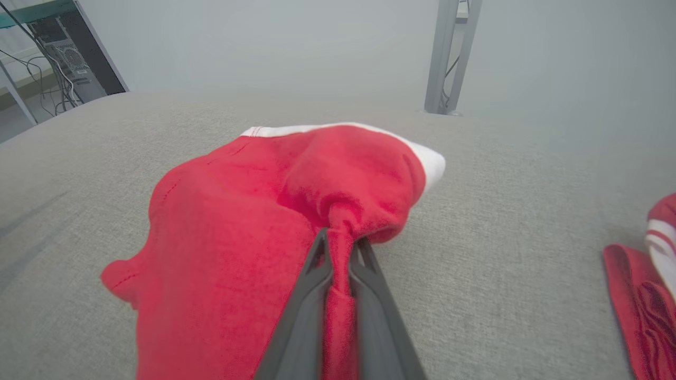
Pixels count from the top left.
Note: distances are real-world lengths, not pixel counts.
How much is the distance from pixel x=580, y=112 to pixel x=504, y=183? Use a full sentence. Pixel x=580, y=112 and pixel x=504, y=183 are 0.490 meters apart.
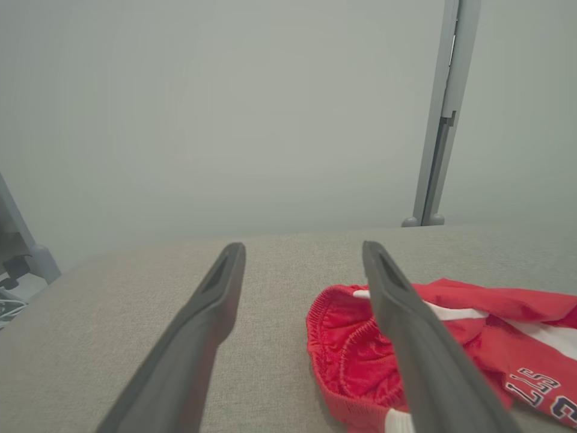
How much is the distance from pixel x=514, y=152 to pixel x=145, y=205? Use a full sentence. Pixel x=514, y=152 and pixel x=145, y=205 are 0.923 meters apart.
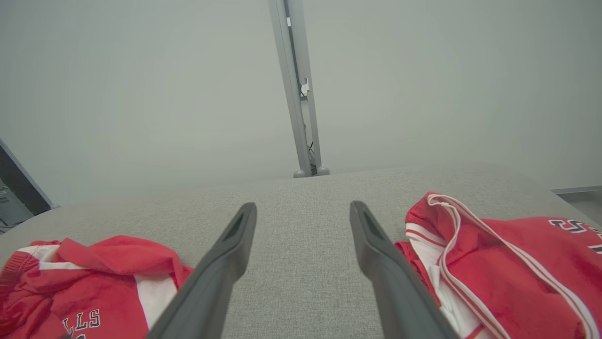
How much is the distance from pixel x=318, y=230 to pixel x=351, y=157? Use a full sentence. Pixel x=318, y=230 and pixel x=351, y=157 are 0.474 meters apart.
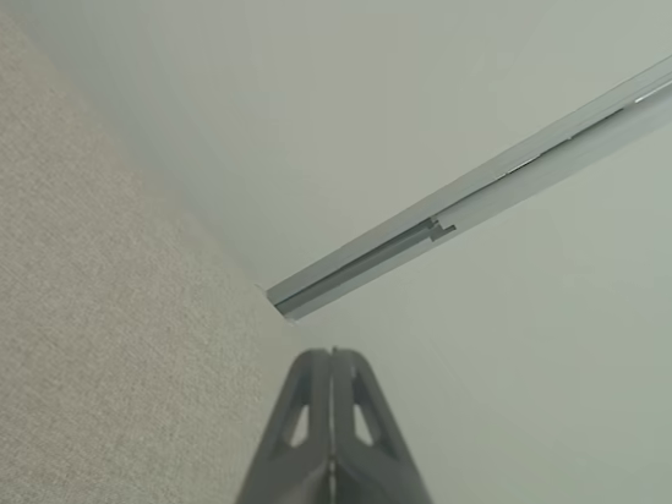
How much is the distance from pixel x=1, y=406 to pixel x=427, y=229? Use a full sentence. Pixel x=1, y=406 and pixel x=427, y=229 are 0.655 meters apart.
